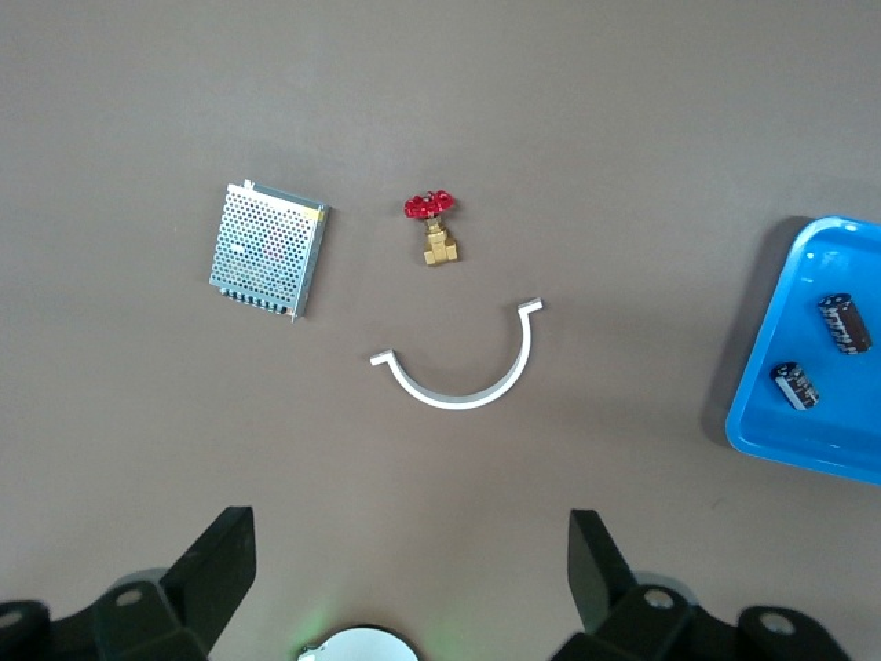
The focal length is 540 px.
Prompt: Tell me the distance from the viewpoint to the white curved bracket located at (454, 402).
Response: Looks like 0.61m.

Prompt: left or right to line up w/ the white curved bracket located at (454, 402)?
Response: right

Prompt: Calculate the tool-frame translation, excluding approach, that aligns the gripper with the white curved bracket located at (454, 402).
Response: Shift 0.02m right and 0.05m down.

